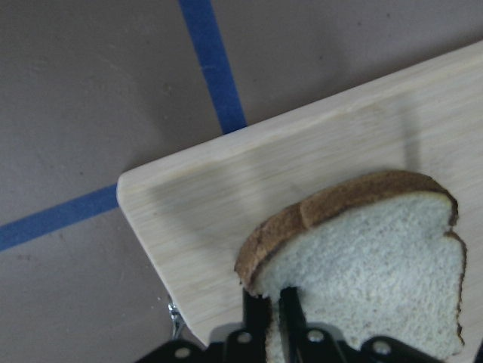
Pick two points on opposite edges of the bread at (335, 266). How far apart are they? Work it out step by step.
Physical span ≈ 10.4 cm
Edges: (235, 269), (465, 263)
Apparent span = √((465 - 235)² + (269 - 263)²) = 230 px
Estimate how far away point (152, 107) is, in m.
0.125
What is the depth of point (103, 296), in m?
0.158
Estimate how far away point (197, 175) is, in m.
0.125
